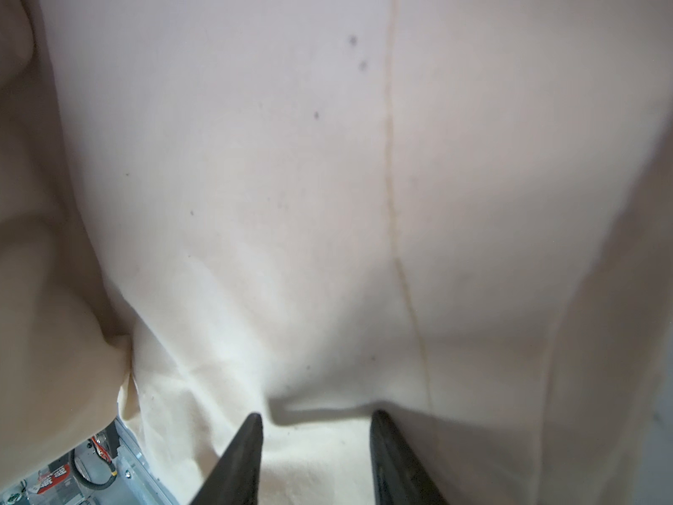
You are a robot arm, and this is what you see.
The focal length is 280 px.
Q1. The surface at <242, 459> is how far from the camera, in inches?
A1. Approx. 2.7 in

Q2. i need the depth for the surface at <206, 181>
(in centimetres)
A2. Approx. 7.8 cm

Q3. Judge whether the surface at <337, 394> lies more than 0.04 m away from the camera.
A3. Yes

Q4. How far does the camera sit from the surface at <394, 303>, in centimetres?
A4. Approx. 6.7 cm

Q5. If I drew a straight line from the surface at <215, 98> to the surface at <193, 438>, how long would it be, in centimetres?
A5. Approx. 14.4 cm

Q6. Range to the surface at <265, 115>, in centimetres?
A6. Approx. 6.3 cm

